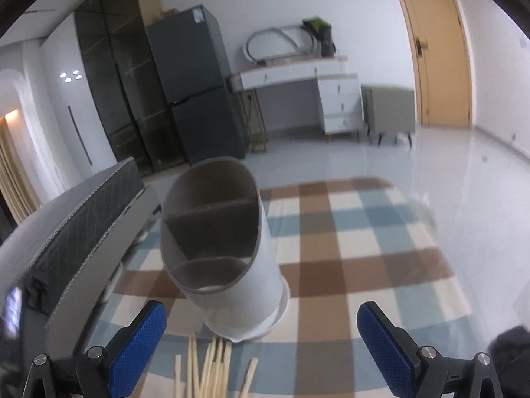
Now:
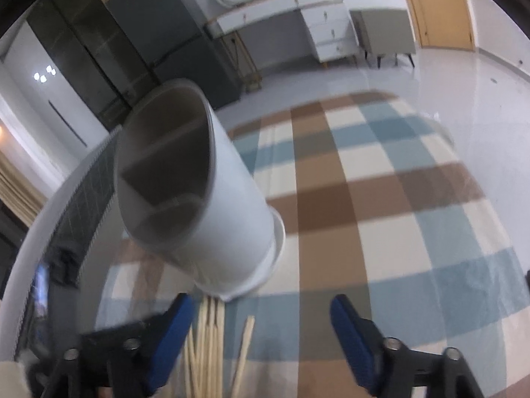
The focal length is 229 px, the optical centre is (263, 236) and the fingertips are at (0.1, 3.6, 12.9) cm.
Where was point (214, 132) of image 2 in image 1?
[261, 212]
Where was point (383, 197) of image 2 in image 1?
[369, 274]
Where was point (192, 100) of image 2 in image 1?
[244, 177]
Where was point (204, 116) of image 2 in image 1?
[255, 196]
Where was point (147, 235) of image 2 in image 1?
[183, 279]
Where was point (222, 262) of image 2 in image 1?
[240, 313]
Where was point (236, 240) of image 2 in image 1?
[257, 298]
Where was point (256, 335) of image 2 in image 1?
[258, 373]
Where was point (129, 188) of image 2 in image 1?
[170, 235]
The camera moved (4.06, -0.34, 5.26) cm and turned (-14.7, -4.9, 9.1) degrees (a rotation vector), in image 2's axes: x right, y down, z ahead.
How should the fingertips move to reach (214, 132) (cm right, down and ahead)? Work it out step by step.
Match in image 1: (261, 212)
Lens distortion: too large to triangulate
Estimated depth ≈ 13.8 cm
Right of the camera ≈ -3.2 cm
Down from the camera ≈ -6.8 cm
From the fingertips = (right, down, depth) - fingertips = (-3.2, -6.8, 13.8) - (0.1, 3.6, 12.9) = (-3.3, -10.4, 0.9) cm
If I closed now, would that point be between the fingertips? no
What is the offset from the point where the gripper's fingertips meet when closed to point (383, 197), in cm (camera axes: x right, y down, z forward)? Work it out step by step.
Match in image 1: (369, 274)
Lens distortion: large, but it has little effect on this depth
Corrected for the turn = (369, 274) rotated by (14.7, 4.9, -9.1) degrees = (394, 196)
Shift in x = 394 - 383 = 11 px
Pixels from centre = 394 - 263 = 131 px
Depth = (focal length × move right - pixels from centre × move ahead) / shift = (229 × 4.06 - 131 × 5.26) / 11 = (929.74 - 689.06) / 11 = 240.68 / 11 = 21.9 cm
Right of the camera ≈ 12.8 cm
Down from the camera ≈ -4.1 cm
From the fingertips = (right, down, depth) - fingertips = (12.8, -4.1, 21.9) - (0.1, 3.6, 12.9) = (12.7, -7.7, 9.0) cm
If I closed now, would that point be between the fingertips? no
